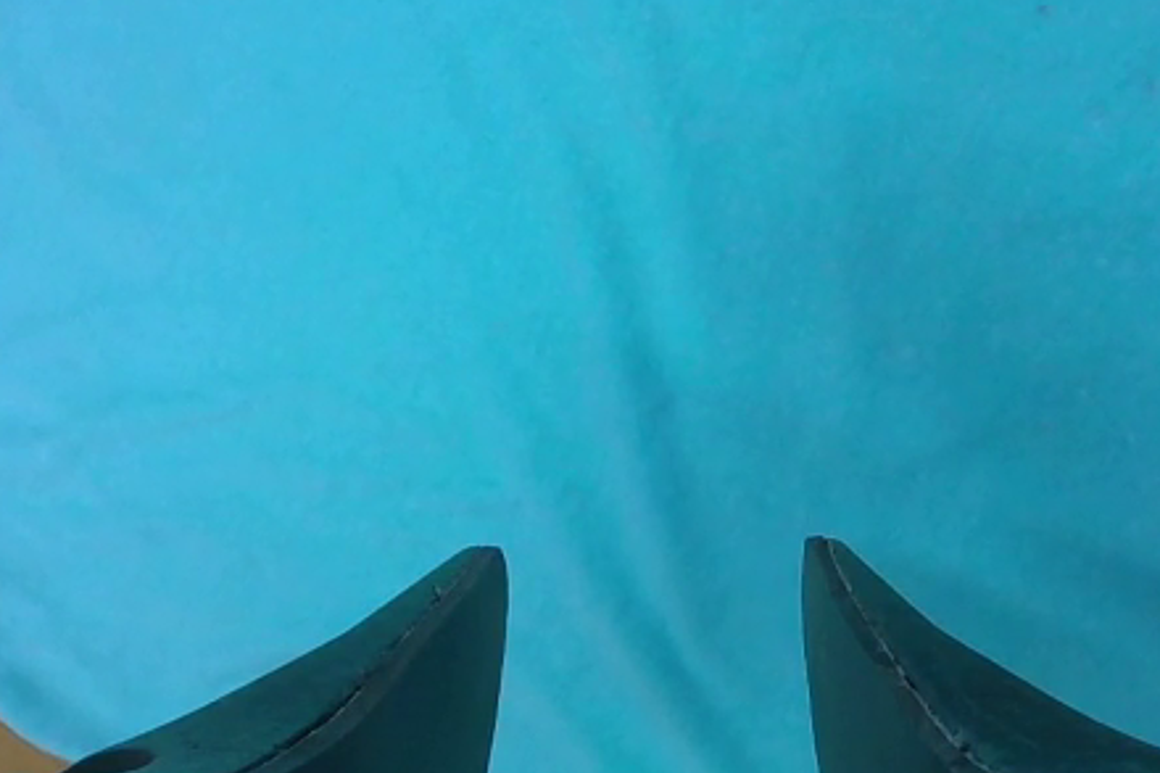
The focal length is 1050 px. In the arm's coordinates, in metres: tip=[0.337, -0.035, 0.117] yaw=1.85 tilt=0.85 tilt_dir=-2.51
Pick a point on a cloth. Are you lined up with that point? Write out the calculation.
Cloth: pixel (634, 191)
Going straight down, the gripper lands at: (815, 485)
Error right in the image ~ -0.042 m
Error up in the image ~ 0.067 m
Image right, in the arm's axes = (cos(yaw), sin(yaw)) = (cos(1.85), sin(1.85)) = (-0.276, 0.961)
Image up, in the arm's axes = (-sin(yaw), cos(yaw)) = (-0.961, -0.276)
Move = error right * image right + error up * image up = -0.042 * (-0.276, 0.961) + 0.067 * (-0.961, -0.276) = (-0.053, -0.059) m
Target = tip + move = (0.337, -0.035) + (-0.053, -0.059) = (0.284, -0.094) m
Distance to move = sqrt((-0.053)**2 + (-0.059)**2) = 0.079 m
Lined up (within 0.02 m)? 0.079 >= 0.02, so no
